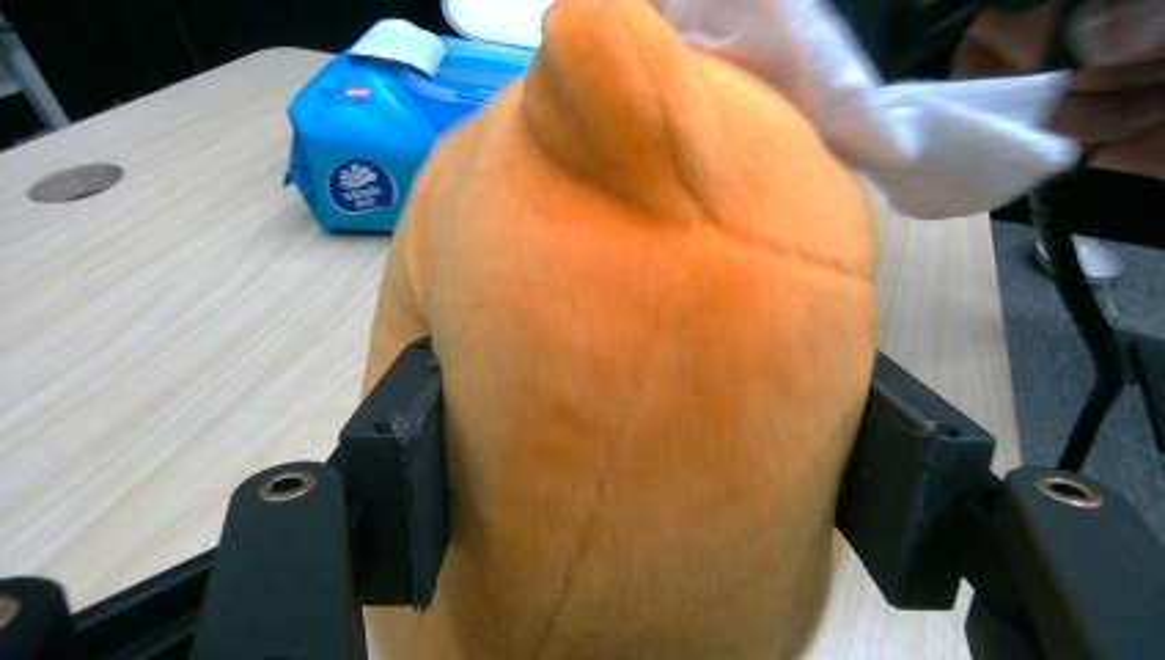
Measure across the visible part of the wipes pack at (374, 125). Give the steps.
Real span ≈ 12.4 cm
Edge pixels: (309, 204), (450, 36)
Span in pixels = √((450 - 309)² + (204 - 36)²) = 219 px
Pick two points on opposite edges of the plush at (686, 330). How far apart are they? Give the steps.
Real span ≈ 7.9 cm
Edge pixels: (375, 330), (875, 330)
Span in pixels = 875 - 375 = 500 px
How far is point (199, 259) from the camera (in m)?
0.31
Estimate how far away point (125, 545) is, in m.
0.19
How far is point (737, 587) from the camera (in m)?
0.08
